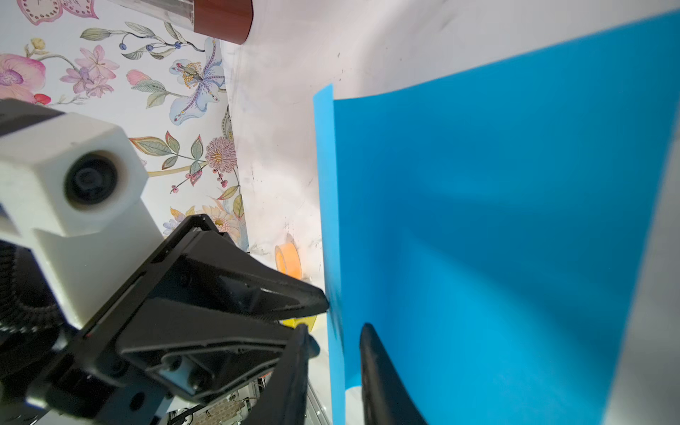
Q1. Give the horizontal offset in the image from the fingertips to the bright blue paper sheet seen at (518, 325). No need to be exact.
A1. 7 centimetres right

